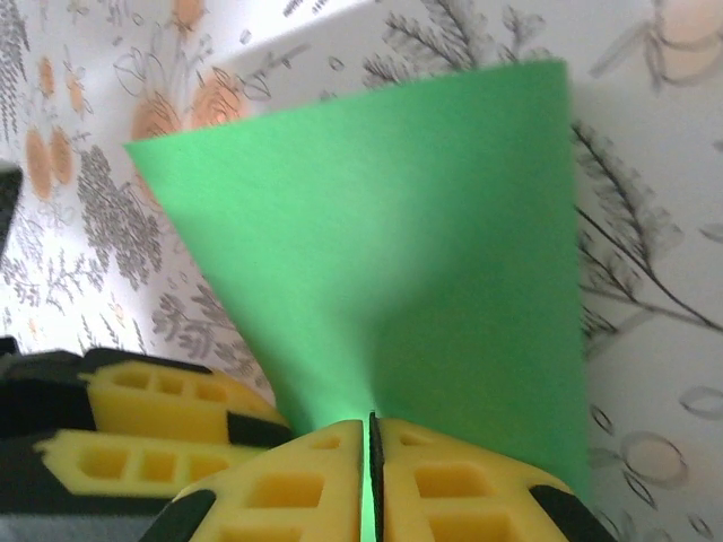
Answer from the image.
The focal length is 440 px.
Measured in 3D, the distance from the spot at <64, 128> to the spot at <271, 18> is 16.5 cm.
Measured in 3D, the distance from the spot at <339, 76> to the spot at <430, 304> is 5.8 cm.
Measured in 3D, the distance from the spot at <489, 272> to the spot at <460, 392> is 2.6 cm.
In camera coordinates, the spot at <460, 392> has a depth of 8.9 cm.
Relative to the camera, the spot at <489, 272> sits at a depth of 8.0 cm.
